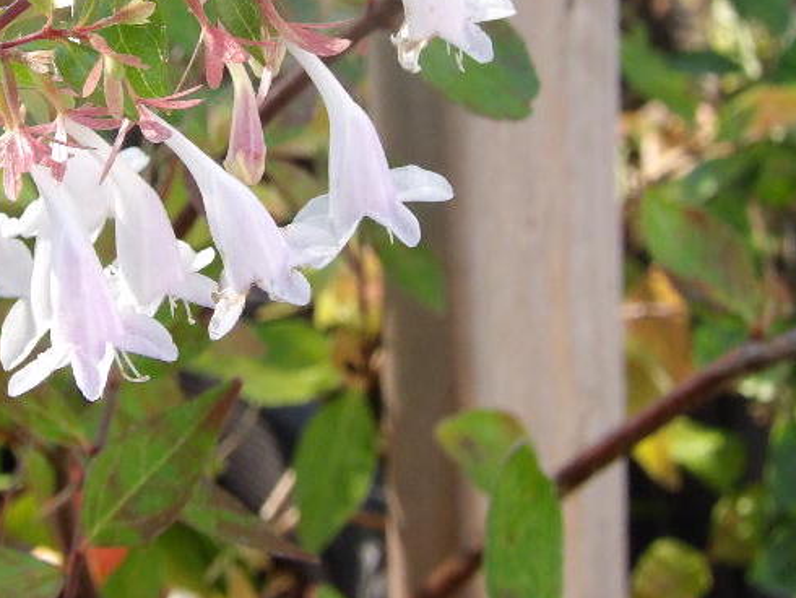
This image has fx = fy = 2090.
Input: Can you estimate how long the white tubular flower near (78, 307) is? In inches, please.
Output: 0.8
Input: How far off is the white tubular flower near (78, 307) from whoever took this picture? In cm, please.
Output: 17.9
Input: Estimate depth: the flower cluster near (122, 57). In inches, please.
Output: 6.9
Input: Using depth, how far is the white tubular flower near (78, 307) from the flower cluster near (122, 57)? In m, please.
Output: 0.022
